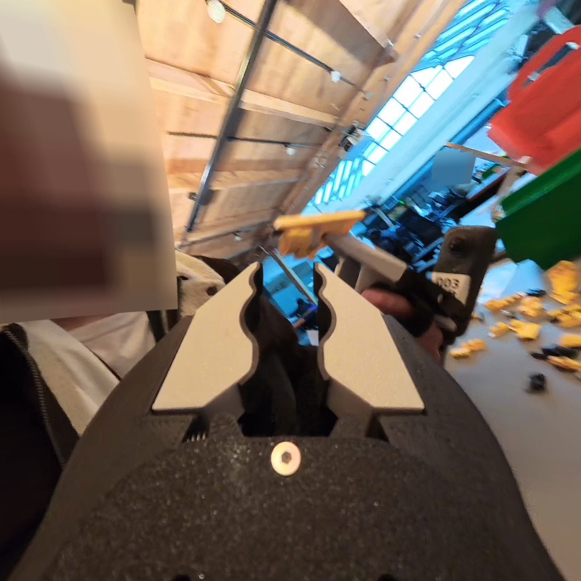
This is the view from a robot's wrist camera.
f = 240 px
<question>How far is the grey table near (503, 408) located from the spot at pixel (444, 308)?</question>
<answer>11.3 centimeters</answer>
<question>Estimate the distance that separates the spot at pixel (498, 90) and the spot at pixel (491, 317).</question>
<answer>701.8 centimeters</answer>
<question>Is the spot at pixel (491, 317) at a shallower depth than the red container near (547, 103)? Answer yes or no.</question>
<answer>Yes</answer>
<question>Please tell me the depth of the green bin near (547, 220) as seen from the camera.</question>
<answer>33.1 centimeters</answer>
